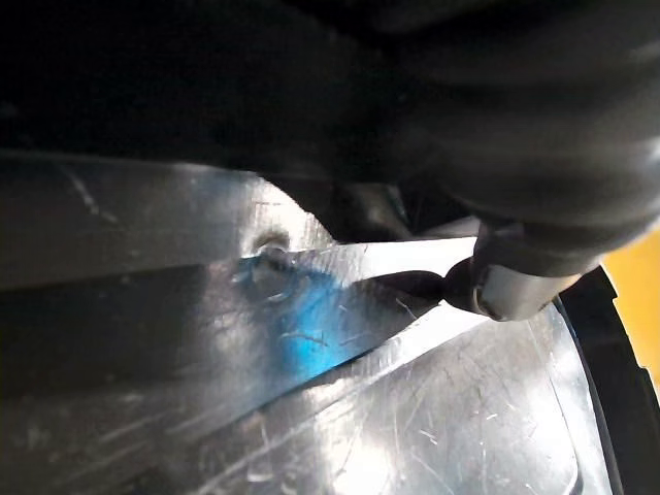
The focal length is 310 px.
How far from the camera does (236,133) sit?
6.8 centimetres

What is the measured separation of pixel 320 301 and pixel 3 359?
64 mm

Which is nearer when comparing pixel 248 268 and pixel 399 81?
pixel 399 81

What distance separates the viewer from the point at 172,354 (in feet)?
0.227

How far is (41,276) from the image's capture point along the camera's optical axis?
5.6 cm

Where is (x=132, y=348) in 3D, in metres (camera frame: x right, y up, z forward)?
(-0.042, -0.018, 0.064)

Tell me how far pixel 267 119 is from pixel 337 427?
0.084 m

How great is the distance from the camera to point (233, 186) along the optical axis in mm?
78

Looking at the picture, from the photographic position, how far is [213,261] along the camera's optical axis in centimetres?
7.6

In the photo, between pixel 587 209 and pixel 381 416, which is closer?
pixel 587 209

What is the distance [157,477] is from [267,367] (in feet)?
0.103

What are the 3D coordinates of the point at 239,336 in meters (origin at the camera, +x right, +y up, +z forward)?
(-0.025, -0.020, 0.080)

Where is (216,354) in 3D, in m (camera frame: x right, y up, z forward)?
(-0.030, -0.023, 0.076)

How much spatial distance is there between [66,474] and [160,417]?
0.017 metres

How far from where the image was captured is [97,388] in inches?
2.36

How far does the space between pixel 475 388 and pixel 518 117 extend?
0.369 ft

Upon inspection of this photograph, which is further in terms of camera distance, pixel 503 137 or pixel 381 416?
pixel 381 416

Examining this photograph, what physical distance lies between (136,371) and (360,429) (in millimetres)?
63

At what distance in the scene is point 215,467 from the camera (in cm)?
7.3

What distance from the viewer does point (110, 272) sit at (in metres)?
0.063

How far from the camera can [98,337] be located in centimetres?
6.1
